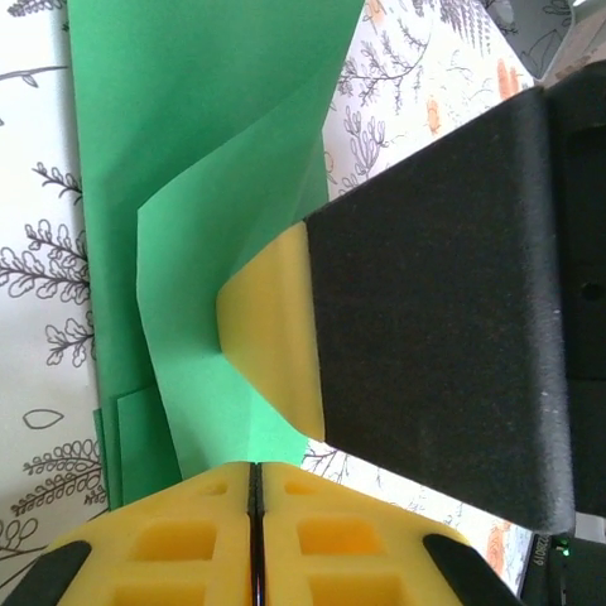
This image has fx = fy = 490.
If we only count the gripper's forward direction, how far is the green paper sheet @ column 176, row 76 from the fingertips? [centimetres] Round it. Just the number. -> 6
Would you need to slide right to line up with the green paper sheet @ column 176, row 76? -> No
